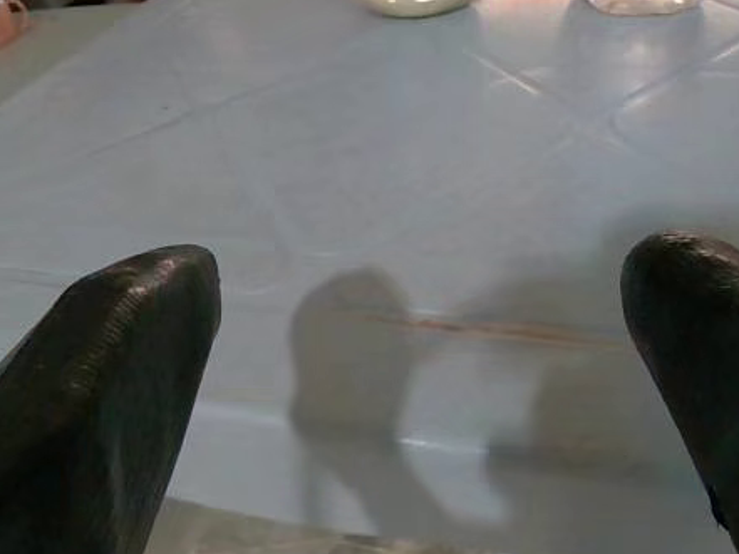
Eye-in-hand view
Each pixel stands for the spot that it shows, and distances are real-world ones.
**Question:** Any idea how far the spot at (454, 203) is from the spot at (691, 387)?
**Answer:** Roughly 11.4 cm in a straight line.

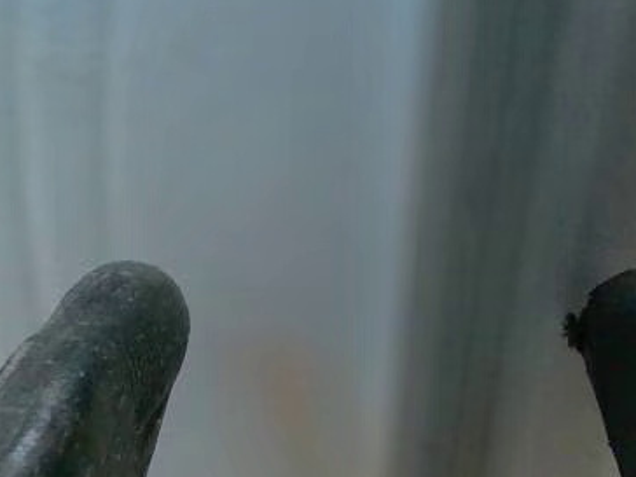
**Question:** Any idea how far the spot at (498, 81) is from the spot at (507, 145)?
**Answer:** Roughly 0.9 cm in a straight line.

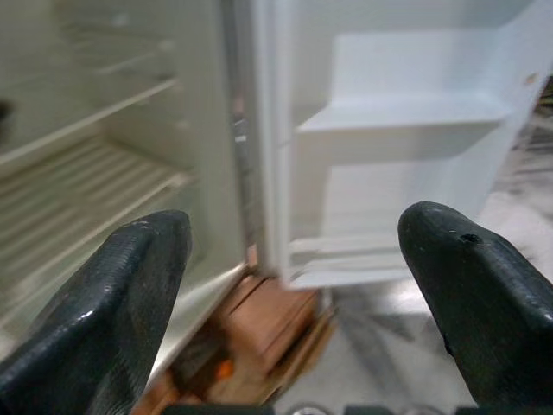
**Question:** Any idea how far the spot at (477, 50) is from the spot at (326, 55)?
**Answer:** Roughly 22.0 cm in a straight line.

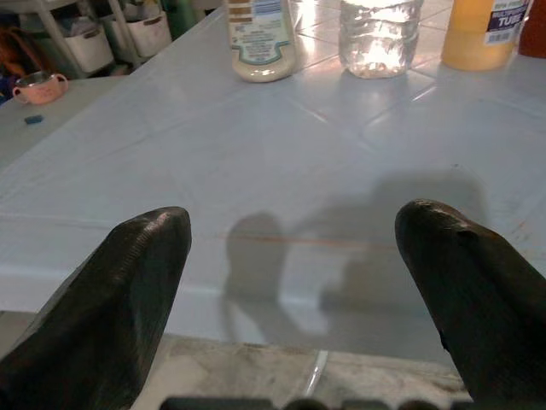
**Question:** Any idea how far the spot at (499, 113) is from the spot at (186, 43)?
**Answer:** Roughly 36.8 cm in a straight line.

